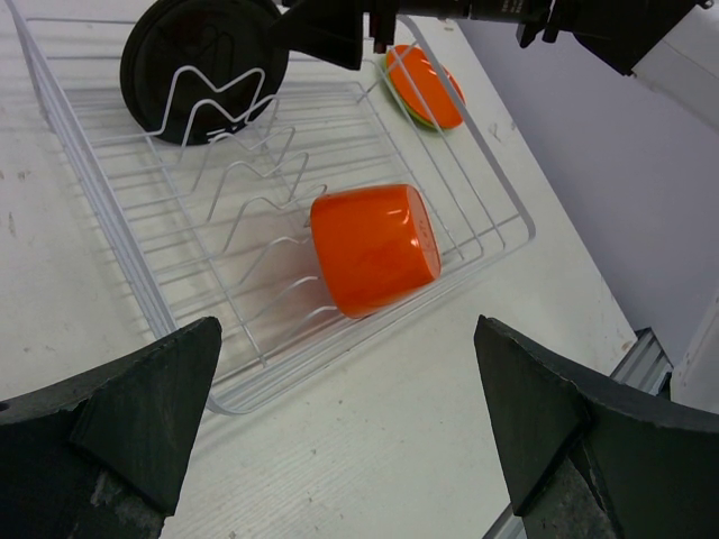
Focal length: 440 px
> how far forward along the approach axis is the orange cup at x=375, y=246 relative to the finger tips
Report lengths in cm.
about 15.7 cm
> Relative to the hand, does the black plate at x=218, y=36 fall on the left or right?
left
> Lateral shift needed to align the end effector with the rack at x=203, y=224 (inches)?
left by 5.4 in
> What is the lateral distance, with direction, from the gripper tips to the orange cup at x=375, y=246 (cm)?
right by 1.6 cm
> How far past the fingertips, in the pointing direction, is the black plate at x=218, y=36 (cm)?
about 29.0 cm
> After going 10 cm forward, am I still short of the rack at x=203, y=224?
yes
